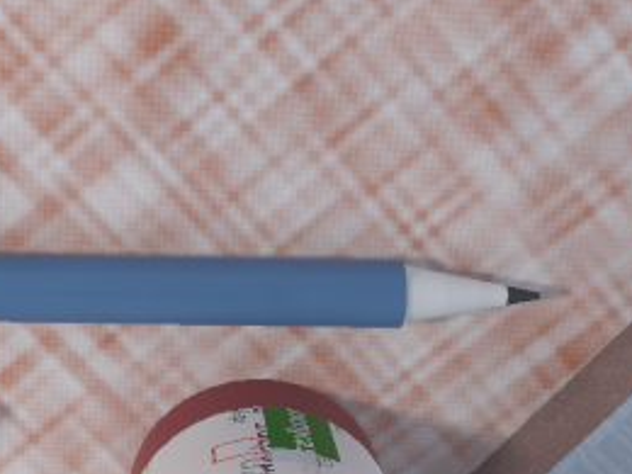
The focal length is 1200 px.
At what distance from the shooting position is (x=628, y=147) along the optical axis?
26.6 centimetres

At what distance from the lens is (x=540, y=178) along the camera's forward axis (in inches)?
10.47

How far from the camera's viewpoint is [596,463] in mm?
285

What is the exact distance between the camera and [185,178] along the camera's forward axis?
10.06 inches

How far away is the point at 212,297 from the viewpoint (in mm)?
249

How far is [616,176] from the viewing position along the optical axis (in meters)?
0.268

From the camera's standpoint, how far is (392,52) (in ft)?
0.831

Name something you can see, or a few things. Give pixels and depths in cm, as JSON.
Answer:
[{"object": "marker", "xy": [166, 290], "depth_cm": 24.7}]
